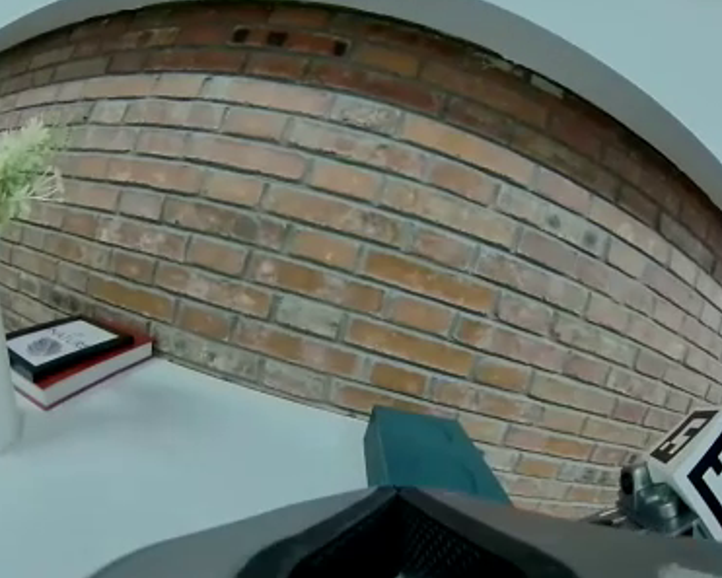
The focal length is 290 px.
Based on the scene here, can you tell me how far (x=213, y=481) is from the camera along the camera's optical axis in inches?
10.67

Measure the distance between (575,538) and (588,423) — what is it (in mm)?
656

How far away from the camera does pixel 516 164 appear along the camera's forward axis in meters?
0.465

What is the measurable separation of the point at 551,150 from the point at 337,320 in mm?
488

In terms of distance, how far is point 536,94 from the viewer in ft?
1.486

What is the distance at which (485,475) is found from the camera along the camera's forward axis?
297mm

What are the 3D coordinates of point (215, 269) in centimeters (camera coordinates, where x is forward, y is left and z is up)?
(50.1, 25.5, 4.0)

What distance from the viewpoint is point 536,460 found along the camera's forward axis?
1.614 feet

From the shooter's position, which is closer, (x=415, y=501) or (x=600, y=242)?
(x=415, y=501)

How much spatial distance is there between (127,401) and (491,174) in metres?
0.675

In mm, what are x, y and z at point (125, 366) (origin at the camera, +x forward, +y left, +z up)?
(431, 412, -117)

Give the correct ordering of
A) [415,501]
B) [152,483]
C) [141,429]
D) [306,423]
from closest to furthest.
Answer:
[415,501] → [152,483] → [141,429] → [306,423]

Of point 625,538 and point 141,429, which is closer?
point 625,538

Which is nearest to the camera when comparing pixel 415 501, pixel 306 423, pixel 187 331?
pixel 415 501

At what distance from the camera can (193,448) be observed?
1.031ft

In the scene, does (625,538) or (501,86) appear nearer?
(625,538)

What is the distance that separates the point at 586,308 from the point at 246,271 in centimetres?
62.7

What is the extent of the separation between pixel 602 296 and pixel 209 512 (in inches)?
27.74

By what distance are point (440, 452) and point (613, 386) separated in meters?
0.460

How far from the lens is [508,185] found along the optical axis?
46.8 centimetres

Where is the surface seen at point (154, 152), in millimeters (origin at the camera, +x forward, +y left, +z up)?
(496, 388, 270)

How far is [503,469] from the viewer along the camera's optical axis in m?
0.496

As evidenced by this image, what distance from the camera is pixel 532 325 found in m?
0.478
